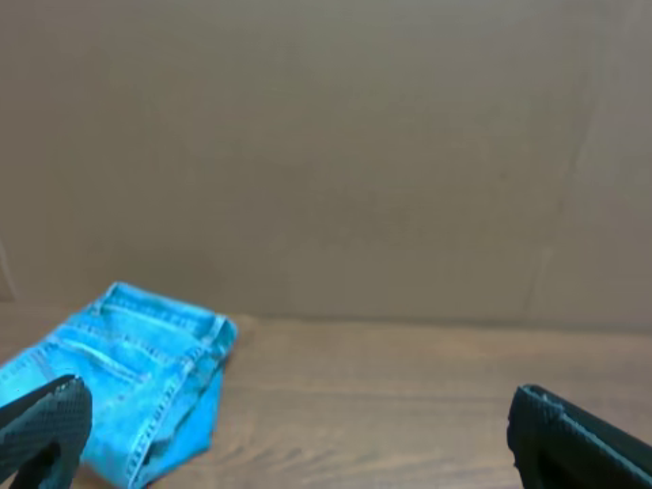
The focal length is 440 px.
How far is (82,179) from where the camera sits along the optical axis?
1.883 feet

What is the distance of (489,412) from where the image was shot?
545mm

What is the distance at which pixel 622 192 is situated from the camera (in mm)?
635

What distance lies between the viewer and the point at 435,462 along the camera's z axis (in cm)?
46.9

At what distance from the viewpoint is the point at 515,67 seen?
0.545 meters

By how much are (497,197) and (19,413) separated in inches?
24.88

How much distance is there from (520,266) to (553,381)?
167mm

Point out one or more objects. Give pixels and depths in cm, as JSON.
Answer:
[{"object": "jeans", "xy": [105, 374], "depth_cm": 46.3}, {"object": "brown cardboard wall", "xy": [302, 151], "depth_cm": 57.4}]

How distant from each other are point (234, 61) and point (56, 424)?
0.508 metres

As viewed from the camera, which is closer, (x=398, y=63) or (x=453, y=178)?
(x=398, y=63)

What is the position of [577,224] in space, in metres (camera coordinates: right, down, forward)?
(0.363, -0.029, 0.654)

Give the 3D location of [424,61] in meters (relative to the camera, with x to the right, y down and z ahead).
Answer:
(0.117, -0.219, 0.534)

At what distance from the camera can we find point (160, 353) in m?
0.498

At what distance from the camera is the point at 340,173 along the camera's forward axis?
59.2 cm

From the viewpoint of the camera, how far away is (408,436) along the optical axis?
0.498 metres

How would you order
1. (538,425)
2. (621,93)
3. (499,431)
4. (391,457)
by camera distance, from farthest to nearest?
(621,93) > (499,431) > (391,457) > (538,425)

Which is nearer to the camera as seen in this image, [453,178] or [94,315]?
[94,315]

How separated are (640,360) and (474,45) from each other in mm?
520
